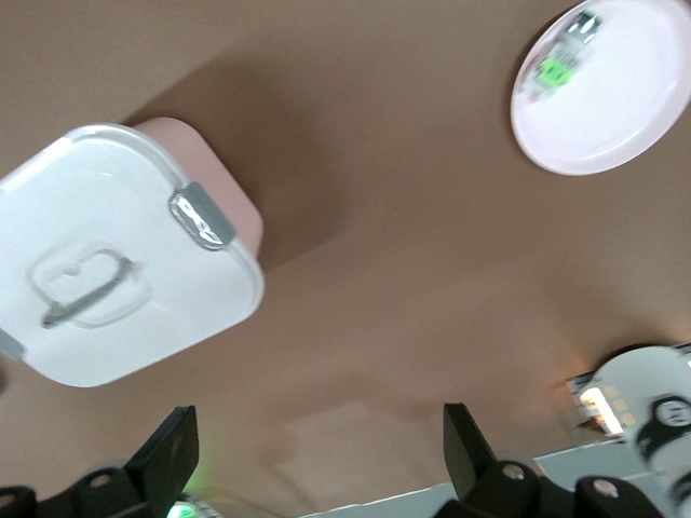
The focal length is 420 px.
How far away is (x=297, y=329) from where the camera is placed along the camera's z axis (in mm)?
663

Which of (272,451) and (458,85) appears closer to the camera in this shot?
(458,85)

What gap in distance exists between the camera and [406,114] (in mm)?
477

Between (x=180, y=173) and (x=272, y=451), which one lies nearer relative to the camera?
(x=180, y=173)

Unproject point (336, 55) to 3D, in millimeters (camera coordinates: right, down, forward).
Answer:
(-12, -220, 445)

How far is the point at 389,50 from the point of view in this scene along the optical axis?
0.441 metres

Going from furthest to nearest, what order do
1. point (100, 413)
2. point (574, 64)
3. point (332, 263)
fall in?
point (100, 413), point (332, 263), point (574, 64)

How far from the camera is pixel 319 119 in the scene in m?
0.483

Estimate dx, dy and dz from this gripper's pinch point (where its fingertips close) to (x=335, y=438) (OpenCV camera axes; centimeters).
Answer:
(-1.4, 29.0, 65.4)

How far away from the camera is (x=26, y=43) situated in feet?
1.469

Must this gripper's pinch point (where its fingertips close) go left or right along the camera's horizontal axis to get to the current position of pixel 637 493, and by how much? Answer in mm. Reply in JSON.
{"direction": "right", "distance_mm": 77}

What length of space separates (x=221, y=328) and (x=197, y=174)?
0.549 ft

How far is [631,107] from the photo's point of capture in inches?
18.12

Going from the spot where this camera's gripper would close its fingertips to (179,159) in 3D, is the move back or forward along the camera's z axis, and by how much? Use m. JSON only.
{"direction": "forward", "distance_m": 0.232}

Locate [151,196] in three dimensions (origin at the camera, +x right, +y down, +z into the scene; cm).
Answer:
(-17.6, -5.7, 37.3)

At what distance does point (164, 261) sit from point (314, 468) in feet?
2.145

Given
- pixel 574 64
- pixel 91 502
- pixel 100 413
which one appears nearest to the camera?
pixel 91 502

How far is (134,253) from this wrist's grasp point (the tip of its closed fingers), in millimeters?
319

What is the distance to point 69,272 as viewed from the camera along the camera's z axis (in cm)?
42.1

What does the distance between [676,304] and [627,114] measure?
321 mm

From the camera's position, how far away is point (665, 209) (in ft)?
1.737

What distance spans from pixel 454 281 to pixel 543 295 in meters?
0.136

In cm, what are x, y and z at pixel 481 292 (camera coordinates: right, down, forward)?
(19.5, 4.7, 61.0)

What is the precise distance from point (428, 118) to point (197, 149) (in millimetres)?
261

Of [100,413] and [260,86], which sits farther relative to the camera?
[100,413]

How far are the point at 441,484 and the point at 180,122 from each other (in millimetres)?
862

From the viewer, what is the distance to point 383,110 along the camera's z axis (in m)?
0.475
